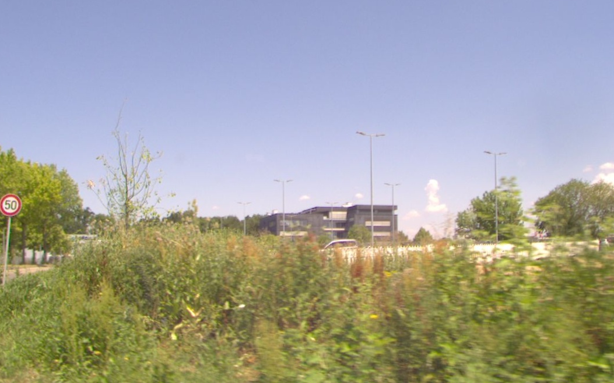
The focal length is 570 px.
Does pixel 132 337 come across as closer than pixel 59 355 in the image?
No

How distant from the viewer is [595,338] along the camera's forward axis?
505 cm

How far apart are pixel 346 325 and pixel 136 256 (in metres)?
4.19

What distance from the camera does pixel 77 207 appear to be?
215ft

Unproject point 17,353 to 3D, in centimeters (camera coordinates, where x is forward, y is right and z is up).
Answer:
(629, -326, -176)

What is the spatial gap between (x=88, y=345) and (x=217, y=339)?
148cm

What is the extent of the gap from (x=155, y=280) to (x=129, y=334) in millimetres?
1897

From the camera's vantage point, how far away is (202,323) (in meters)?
7.99

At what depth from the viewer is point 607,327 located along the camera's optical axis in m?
4.73

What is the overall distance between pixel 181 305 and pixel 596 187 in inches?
2792

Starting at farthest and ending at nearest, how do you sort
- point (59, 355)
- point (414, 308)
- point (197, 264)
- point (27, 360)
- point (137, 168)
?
point (137, 168) → point (197, 264) → point (27, 360) → point (59, 355) → point (414, 308)

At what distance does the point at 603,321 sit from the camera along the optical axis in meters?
4.86

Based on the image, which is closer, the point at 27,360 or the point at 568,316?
the point at 568,316

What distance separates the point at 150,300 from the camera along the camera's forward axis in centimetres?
783

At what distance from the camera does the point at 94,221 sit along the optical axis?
12844 millimetres

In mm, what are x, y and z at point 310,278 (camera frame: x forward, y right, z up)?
(6818, 38, -1007)

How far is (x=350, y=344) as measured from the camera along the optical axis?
552 centimetres

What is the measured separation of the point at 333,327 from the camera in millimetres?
5956

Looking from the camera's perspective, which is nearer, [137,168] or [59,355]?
[59,355]

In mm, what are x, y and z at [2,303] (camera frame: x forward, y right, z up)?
(9621, -5187, -1841)

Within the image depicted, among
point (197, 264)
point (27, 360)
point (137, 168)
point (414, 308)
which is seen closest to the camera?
point (414, 308)

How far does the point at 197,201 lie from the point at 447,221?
12.0ft

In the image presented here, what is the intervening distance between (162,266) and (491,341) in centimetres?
533
